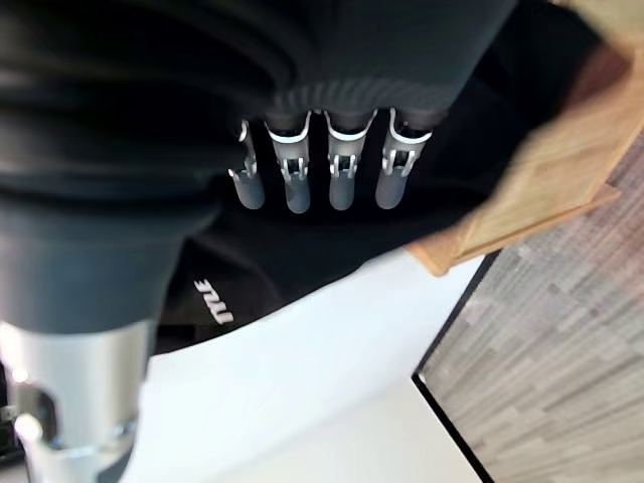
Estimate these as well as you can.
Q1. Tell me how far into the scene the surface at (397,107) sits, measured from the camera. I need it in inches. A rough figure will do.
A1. 4 inches.

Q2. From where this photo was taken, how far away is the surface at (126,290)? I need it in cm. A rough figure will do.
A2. 7 centimetres.

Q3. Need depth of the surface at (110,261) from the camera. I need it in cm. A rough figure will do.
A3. 7 centimetres.

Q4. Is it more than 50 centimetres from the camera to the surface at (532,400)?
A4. Yes.

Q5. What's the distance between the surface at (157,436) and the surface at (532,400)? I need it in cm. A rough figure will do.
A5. 107 centimetres.

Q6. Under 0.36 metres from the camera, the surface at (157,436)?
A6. No.

